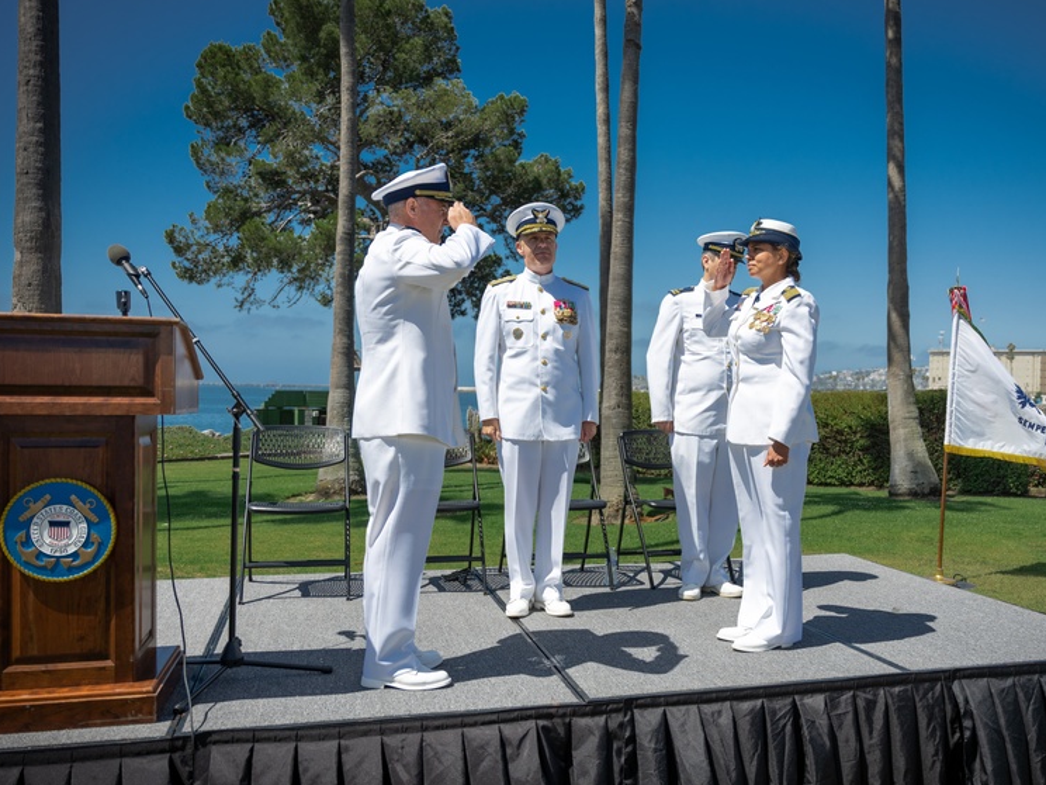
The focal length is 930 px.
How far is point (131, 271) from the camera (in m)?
3.20
